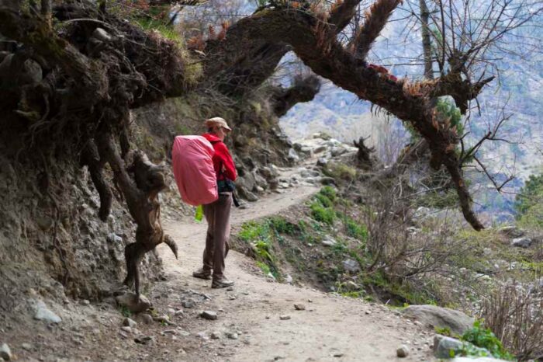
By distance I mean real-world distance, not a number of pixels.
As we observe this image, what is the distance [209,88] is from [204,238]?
7.14 meters

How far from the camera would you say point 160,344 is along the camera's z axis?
4.97 m

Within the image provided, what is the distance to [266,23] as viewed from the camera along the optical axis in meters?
7.85

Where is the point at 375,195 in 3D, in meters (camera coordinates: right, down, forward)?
(2.36, 0.32, 13.51)

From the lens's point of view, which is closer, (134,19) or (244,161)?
(134,19)

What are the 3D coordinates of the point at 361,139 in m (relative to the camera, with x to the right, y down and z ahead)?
(3.15, -1.46, 20.97)

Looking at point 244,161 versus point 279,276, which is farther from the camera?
point 244,161

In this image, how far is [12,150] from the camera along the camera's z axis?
16.0ft

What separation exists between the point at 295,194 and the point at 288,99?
615 centimetres

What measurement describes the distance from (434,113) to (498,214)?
10.4 m

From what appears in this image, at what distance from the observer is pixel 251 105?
19141mm

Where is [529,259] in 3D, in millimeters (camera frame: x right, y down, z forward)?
(5220, 1593, 12086)

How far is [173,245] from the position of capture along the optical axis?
6617 mm

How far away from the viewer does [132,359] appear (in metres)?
4.53

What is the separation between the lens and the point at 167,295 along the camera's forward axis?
21.1 feet

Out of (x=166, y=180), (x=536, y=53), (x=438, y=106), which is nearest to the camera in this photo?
(x=166, y=180)

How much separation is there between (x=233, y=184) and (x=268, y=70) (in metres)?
11.7

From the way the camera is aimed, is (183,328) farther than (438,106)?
No

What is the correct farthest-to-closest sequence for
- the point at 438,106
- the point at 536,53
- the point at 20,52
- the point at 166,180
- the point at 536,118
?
1. the point at 438,106
2. the point at 536,118
3. the point at 536,53
4. the point at 166,180
5. the point at 20,52

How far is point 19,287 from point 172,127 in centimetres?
1057

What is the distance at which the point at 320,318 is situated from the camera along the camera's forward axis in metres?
5.80

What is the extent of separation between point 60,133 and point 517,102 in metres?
9.72

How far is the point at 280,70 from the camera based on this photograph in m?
20.3
